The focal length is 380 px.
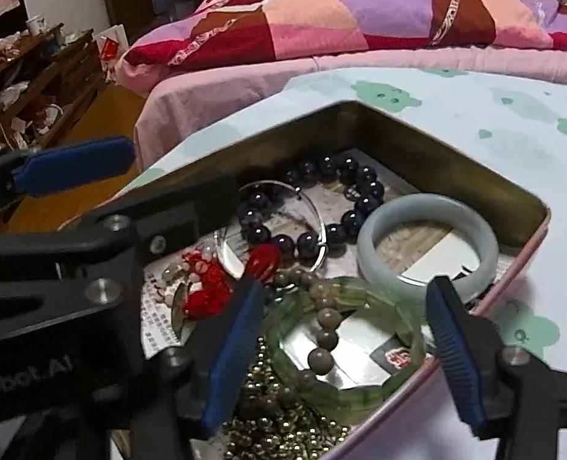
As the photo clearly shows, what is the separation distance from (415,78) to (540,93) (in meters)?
0.128

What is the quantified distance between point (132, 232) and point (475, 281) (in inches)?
5.63

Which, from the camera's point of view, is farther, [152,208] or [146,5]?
[146,5]

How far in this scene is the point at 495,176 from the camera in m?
0.162

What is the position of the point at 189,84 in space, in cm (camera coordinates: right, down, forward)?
(-21.6, -31.1, 76.2)

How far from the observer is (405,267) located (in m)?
0.185

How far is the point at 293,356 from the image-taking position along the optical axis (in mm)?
158

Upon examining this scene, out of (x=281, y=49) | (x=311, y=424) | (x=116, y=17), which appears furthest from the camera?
(x=116, y=17)

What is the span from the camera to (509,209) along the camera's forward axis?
16.3 cm

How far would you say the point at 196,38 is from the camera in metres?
0.769

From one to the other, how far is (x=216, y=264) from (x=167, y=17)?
4115 millimetres

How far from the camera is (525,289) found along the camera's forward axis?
0.533ft

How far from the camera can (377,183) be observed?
0.709 feet

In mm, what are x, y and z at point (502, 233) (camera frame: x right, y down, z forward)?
(115, 4, 174)

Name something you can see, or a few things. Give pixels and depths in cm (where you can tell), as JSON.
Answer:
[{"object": "open metal tin", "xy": [444, 152], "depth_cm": 18.5}, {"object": "green translucent bracelet", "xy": [286, 353]}, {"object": "brassy bead chain", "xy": [280, 438]}, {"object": "pale jade bangle", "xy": [377, 237]}, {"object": "cluttered low shelf", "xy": [5, 103]}, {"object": "dark purple bead bracelet", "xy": [353, 176]}]

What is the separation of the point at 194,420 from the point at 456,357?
62 mm

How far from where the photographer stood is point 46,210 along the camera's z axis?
130.3 centimetres

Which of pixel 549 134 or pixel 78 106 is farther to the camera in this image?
pixel 78 106
